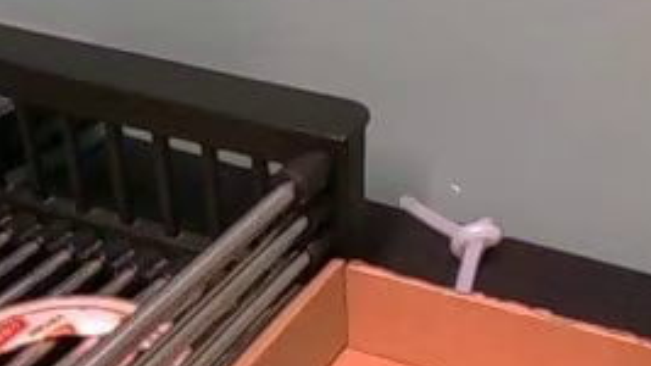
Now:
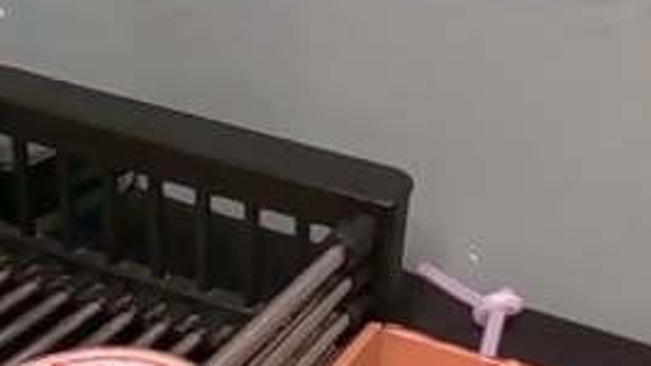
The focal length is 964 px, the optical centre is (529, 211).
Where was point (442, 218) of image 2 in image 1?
[425, 150]
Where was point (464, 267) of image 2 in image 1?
[446, 198]
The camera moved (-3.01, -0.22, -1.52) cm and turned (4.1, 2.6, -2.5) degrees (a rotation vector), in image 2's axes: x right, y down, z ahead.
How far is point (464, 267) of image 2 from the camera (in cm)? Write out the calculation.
Match in image 1: (446, 198)
Lens distortion: small
Without the rotation = (446, 198) rotated by (-4.1, -2.6, 2.5) degrees = (401, 263)
Disparity in x = 401 - 464 = -63 px
Pixels from centre = 401 - 529 = -128 px
Depth = (focal length · move right - pixels from centre · move ahead) / disparity = (964 · (-3.01) - (-128) · (-1.52)) / (-63) = (-2901.64 - 194.56) / (-63) = -3096.2 / (-63) = 49.1 cm
